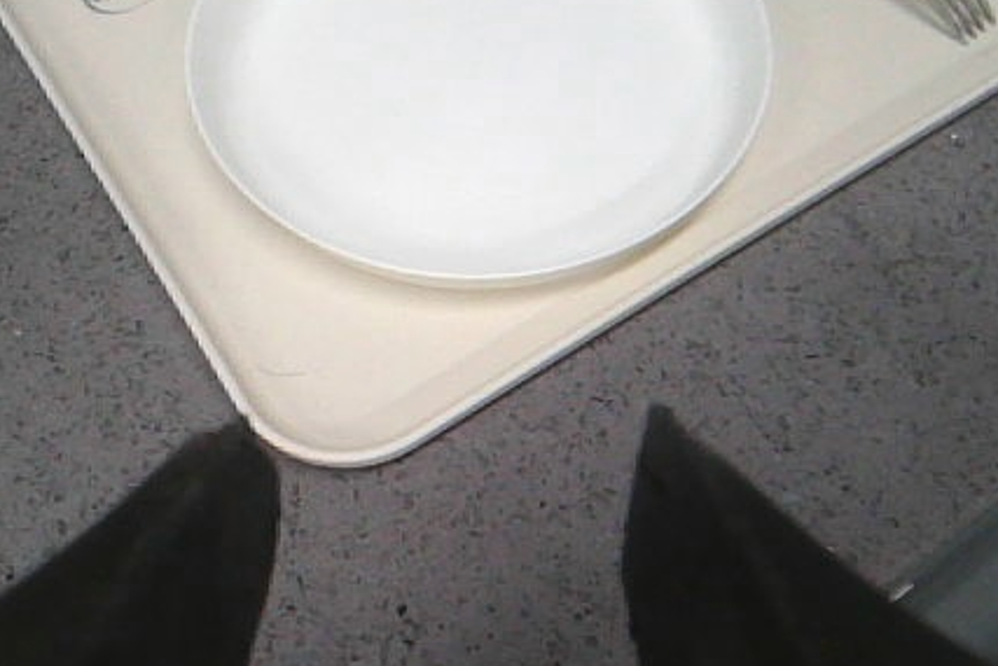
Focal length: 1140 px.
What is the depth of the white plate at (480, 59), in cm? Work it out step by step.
Actual size ~ 18.1 cm
Edges: (188, 64), (770, 64)
Size in the image = 770 - 188 = 582 px
Depth = focal length * actual size / size in the image = 1140 * 18.1 / 582 = 35.5 cm
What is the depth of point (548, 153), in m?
0.355
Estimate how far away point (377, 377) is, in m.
0.317
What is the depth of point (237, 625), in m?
0.112
